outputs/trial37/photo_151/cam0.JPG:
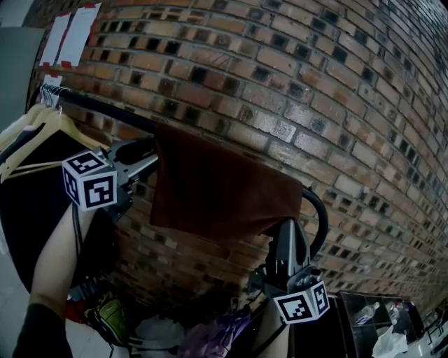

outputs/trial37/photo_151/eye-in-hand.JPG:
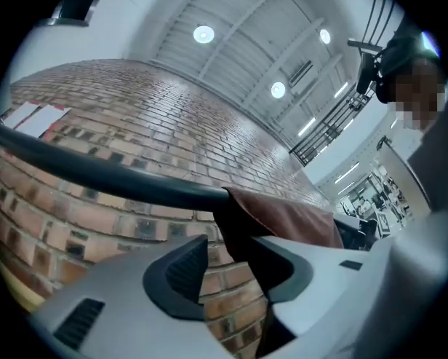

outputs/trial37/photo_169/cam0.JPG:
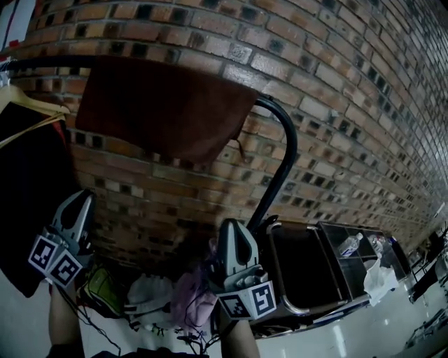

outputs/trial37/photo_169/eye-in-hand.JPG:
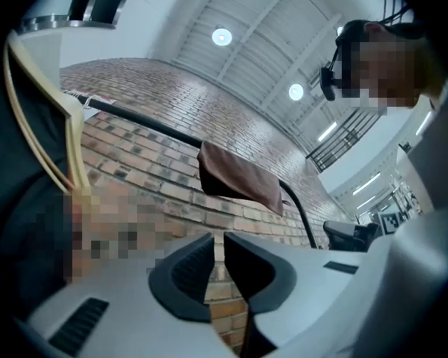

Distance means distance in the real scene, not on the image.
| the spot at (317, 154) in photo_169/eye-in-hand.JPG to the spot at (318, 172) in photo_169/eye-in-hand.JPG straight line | 67.0 cm. |
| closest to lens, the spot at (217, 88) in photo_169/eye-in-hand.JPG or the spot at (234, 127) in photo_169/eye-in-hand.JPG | The spot at (234, 127) in photo_169/eye-in-hand.JPG. |
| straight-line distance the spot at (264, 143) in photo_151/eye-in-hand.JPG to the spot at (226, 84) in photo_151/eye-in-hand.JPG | 310.2 cm. |
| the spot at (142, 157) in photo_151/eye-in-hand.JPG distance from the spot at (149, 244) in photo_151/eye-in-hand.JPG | 25.6 cm. |
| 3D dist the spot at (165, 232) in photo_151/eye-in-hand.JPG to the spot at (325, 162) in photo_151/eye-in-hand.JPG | 378.5 cm. |
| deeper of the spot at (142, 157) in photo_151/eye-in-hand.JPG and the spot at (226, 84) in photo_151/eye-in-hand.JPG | The spot at (226, 84) in photo_151/eye-in-hand.JPG. |
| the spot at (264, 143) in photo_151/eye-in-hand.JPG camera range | 163.4 cm. |
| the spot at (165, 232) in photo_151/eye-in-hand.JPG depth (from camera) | 22.1 cm. |
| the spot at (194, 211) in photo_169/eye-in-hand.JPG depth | 38.9 cm. |
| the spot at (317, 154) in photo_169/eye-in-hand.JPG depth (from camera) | 317.6 cm. |
